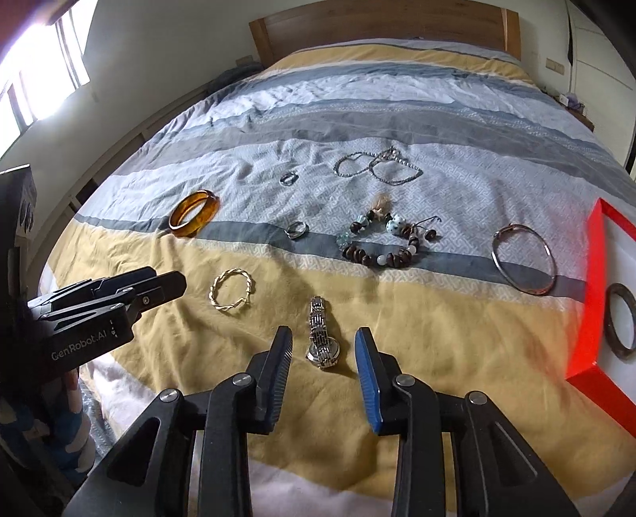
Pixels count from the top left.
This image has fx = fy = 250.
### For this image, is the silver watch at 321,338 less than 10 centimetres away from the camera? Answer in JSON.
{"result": false}

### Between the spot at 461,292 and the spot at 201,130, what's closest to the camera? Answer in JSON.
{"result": "spot at 461,292"}

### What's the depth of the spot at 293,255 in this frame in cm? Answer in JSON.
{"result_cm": 20.6}

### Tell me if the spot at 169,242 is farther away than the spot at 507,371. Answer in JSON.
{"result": true}

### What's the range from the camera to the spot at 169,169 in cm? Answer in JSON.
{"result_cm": 42.4}

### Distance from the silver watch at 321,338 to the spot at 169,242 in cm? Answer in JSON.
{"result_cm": 21.9}

